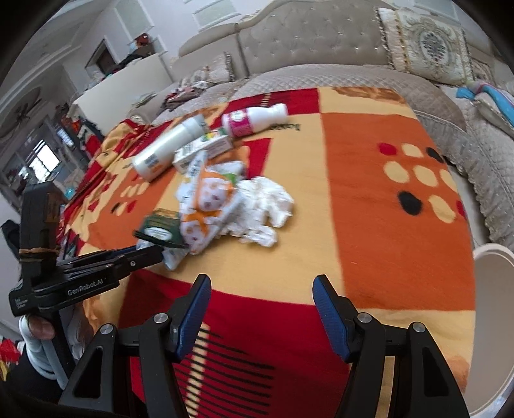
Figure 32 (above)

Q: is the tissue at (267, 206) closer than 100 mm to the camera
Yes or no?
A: No.
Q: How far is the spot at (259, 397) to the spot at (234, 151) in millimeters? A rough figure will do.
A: 325
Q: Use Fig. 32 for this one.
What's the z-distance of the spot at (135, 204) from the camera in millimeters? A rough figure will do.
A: 331
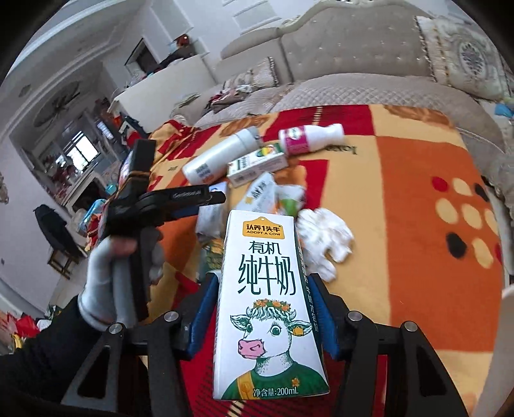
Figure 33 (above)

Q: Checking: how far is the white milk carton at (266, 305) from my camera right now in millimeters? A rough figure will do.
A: 87
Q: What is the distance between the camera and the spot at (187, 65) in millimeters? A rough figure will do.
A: 1489
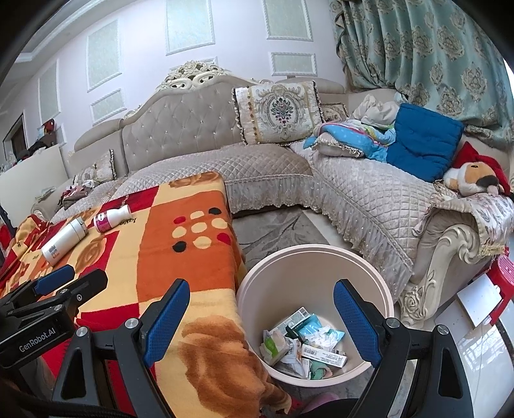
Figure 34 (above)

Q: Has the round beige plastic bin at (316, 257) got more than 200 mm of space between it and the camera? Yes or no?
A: Yes.
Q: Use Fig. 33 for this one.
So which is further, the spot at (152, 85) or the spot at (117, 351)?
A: spot at (152, 85)
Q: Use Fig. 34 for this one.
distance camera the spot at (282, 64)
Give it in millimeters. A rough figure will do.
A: 1448
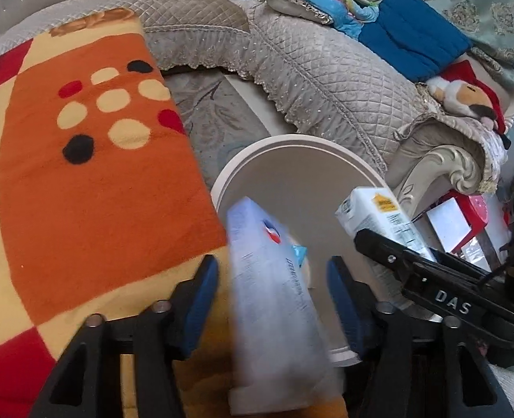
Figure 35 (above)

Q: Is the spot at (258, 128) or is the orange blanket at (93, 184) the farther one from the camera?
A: spot at (258, 128)
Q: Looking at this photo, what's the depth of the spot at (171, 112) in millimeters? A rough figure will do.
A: 179
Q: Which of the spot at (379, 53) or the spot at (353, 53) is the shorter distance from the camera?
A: spot at (353, 53)
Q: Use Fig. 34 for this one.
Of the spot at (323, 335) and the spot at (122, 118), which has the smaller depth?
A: spot at (323, 335)
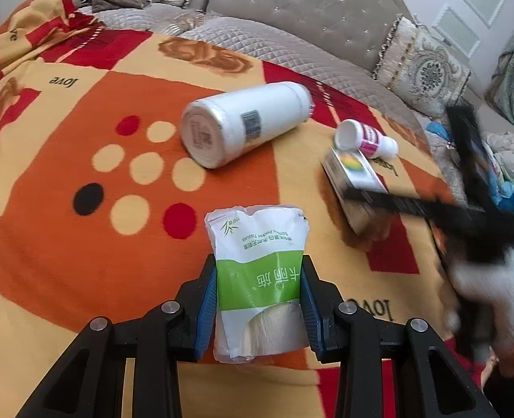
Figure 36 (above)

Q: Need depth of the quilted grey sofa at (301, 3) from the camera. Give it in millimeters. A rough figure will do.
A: 1029
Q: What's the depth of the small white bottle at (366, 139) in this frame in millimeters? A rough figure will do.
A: 293
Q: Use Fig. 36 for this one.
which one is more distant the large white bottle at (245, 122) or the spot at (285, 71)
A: spot at (285, 71)
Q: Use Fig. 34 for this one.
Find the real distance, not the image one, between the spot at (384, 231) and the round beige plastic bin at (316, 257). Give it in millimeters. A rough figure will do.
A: 383
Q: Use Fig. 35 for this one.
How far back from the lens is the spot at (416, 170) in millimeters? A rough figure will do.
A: 509
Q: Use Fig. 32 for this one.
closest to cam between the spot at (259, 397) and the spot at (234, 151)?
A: spot at (259, 397)
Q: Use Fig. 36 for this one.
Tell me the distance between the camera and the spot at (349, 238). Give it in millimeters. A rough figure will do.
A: 236
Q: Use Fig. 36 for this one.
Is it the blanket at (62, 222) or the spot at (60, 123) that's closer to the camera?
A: blanket at (62, 222)
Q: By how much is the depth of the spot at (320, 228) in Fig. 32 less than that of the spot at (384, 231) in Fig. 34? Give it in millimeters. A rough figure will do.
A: 412
